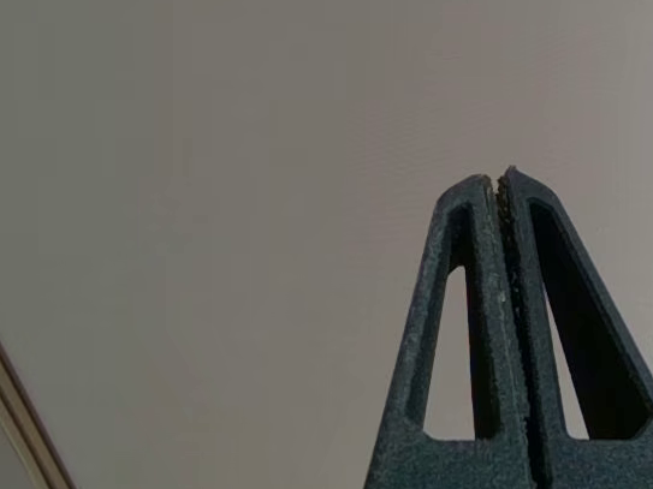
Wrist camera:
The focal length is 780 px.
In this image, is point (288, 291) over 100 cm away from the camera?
no
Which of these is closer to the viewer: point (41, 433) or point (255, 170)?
point (255, 170)
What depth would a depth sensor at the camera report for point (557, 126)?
51.3 cm
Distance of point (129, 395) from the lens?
74.3 cm
